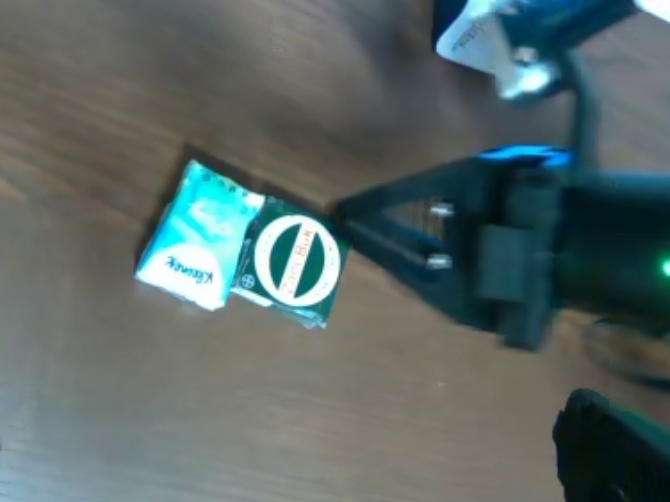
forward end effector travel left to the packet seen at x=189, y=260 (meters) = 0.213
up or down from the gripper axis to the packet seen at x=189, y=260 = down
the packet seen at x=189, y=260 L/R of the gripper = left
